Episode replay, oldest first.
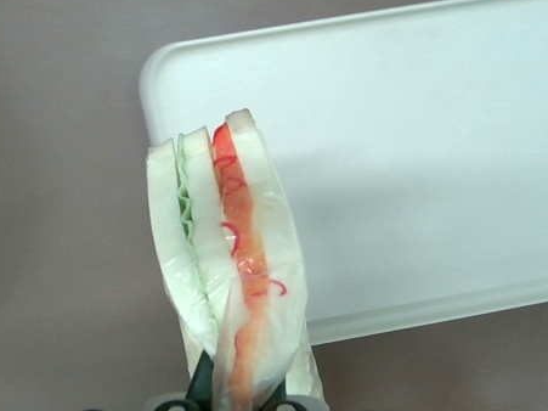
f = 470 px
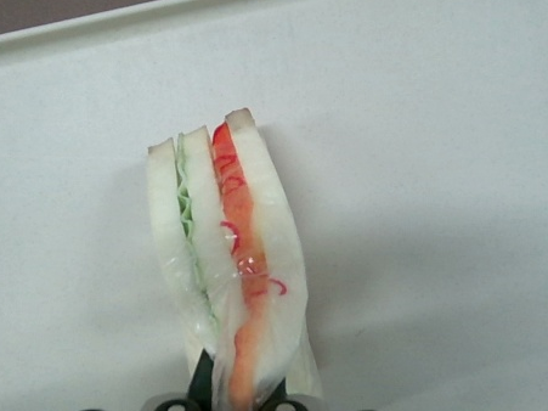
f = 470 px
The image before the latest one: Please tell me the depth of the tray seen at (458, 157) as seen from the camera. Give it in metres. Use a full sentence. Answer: The tray seen at (458, 157) has a depth from the camera of 0.392 meters.
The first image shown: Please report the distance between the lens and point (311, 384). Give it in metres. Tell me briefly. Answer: Point (311, 384) sits 0.151 meters from the camera.
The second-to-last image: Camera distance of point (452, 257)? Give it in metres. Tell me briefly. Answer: The distance from the camera to point (452, 257) is 0.411 meters.
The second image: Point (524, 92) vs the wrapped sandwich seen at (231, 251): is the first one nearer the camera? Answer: No
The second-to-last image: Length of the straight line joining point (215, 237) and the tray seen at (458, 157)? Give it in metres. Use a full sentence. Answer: In the real scene, point (215, 237) and the tray seen at (458, 157) are separated by 0.297 meters, point to point.
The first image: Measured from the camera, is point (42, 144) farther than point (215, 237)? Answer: Yes
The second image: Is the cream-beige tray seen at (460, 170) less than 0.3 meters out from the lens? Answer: Yes
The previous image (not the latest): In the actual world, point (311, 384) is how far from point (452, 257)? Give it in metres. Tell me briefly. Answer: The distance from point (311, 384) to point (452, 257) is 0.298 meters.
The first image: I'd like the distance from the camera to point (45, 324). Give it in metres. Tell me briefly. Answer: The depth at point (45, 324) is 0.405 meters.
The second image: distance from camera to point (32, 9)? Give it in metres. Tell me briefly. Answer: In camera coordinates, point (32, 9) has a depth of 0.222 meters.
